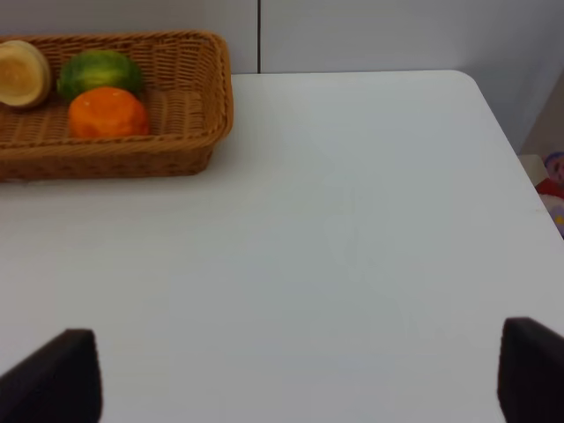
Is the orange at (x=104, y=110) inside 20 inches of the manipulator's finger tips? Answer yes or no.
Yes
